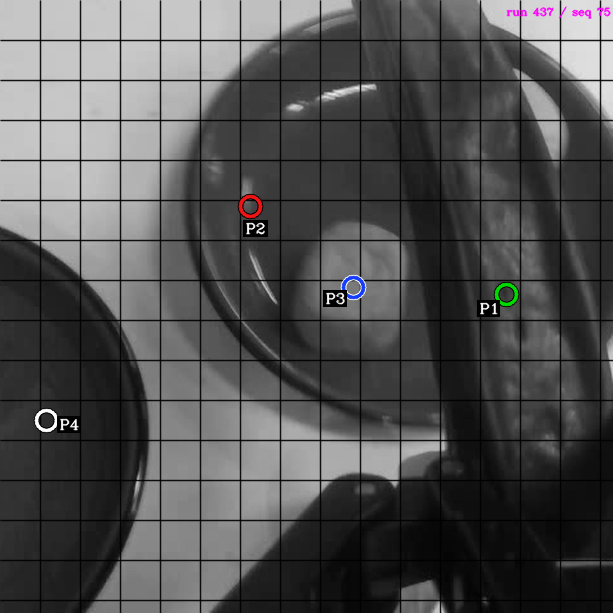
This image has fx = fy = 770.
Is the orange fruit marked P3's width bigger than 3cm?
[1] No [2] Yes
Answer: 2
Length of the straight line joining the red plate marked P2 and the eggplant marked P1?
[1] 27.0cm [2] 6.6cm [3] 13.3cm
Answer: 1
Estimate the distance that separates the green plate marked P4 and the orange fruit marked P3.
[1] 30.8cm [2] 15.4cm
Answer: 2
